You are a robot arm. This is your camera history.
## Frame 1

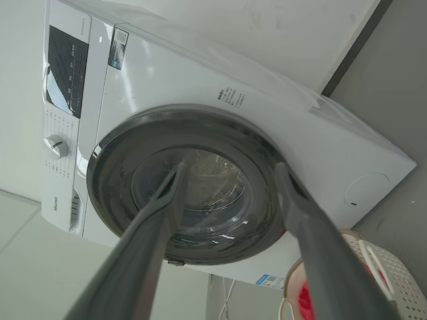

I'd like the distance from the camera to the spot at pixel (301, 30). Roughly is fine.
Approx. 86 cm.
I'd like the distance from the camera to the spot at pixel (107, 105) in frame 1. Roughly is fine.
Approx. 44 cm.
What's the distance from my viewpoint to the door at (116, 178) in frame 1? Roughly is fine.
Approx. 51 cm.
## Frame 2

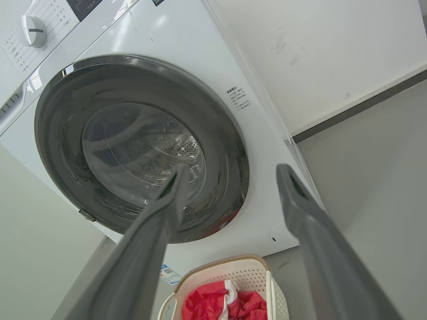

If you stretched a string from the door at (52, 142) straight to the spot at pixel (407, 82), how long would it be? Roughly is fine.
Approx. 129 cm.
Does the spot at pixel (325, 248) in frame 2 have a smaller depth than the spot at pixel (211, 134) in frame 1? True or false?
True.
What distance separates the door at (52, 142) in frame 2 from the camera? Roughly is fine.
Approx. 50 cm.
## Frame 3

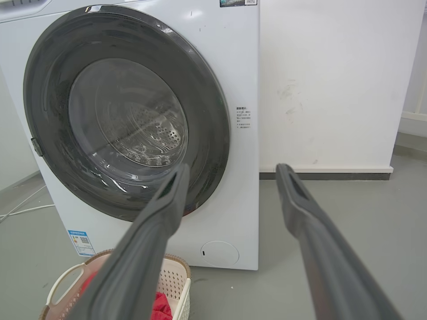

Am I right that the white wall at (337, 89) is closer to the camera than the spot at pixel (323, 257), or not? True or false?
False.
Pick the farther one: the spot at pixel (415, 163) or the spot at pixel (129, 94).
The spot at pixel (415, 163).
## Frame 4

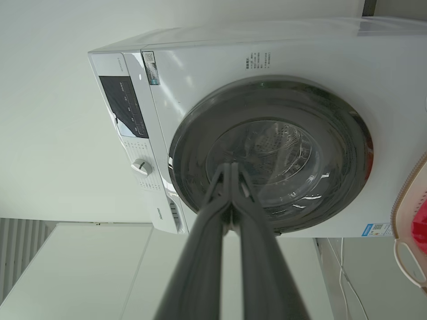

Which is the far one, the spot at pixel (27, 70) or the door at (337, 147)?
The spot at pixel (27, 70).
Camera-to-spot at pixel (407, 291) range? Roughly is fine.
Approx. 67 cm.
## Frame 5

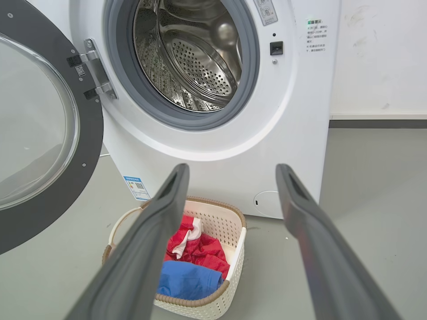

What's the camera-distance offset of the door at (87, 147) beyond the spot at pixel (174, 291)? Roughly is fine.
Approx. 14 cm.
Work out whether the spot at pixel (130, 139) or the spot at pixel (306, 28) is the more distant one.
The spot at pixel (130, 139).
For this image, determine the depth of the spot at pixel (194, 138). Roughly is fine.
Approx. 57 cm.
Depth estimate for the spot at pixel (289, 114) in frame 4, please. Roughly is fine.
Approx. 44 cm.
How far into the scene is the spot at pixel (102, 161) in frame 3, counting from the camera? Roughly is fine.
Approx. 61 cm.
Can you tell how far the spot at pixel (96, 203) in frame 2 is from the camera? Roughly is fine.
Approx. 60 cm.
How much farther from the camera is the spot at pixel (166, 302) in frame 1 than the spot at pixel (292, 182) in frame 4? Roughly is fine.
64 cm.
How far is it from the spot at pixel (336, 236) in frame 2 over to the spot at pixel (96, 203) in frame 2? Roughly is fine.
Approx. 64 cm.
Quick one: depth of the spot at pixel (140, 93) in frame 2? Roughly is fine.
Approx. 42 cm.
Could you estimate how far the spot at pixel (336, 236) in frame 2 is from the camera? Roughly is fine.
Approx. 7 cm.
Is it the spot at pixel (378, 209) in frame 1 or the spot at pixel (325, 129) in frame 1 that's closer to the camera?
The spot at pixel (325, 129) in frame 1.
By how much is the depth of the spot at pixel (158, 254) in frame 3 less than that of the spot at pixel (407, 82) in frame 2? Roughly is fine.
80 cm.
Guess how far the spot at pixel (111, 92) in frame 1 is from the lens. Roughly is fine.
Approx. 43 cm.
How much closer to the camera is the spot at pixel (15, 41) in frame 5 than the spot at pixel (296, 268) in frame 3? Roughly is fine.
27 cm.
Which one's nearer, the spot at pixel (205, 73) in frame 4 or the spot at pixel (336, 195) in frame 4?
The spot at pixel (205, 73) in frame 4.
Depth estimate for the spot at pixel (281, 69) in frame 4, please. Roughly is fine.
Approx. 42 cm.
